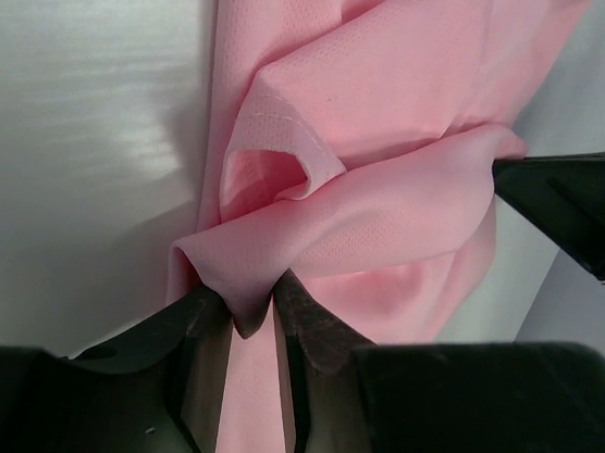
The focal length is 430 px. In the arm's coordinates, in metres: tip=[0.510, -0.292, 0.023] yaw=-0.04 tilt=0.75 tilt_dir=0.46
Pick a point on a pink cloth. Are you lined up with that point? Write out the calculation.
Pink cloth: at (374, 78)
Spot straight below the gripper: (241, 263)
Gap right in the image: about 0.058 m
Gap up in the image: about 0.055 m
Image right, in the arm's axes = (cos(yaw), sin(yaw)) = (cos(-0.04), sin(-0.04)) = (0.999, -0.040)
Image up, in the arm's axes = (-sin(yaw), cos(yaw)) = (0.040, 0.999)
Move = gap right * image right + gap up * image up = 0.058 * (0.999, -0.040) + 0.055 * (0.040, 0.999) = (0.060, 0.053) m
Goal = tip + move = (0.510, -0.292) + (0.060, 0.053) = (0.570, -0.239) m
Length of the move = sqrt(0.060^2 + 0.053^2) = 0.080 m
Lined up (within 0.02 m)? 0.080 >= 0.02, so no
